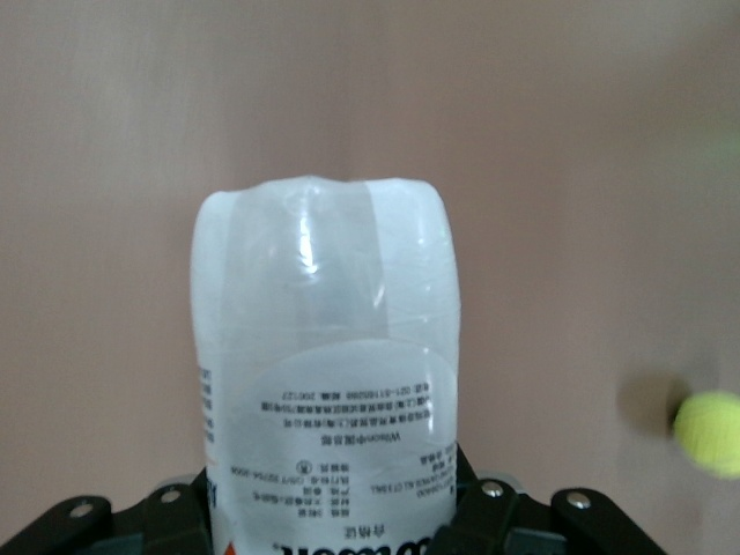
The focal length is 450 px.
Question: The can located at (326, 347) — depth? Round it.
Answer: 10 cm

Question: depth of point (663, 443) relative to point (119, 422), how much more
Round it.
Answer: 15 cm

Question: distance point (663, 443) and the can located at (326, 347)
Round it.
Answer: 45 cm

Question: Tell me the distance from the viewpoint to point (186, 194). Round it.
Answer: 26 cm

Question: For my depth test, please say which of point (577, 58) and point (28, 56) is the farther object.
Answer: Point (577, 58)

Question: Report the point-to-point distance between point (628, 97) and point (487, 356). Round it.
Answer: 23 cm

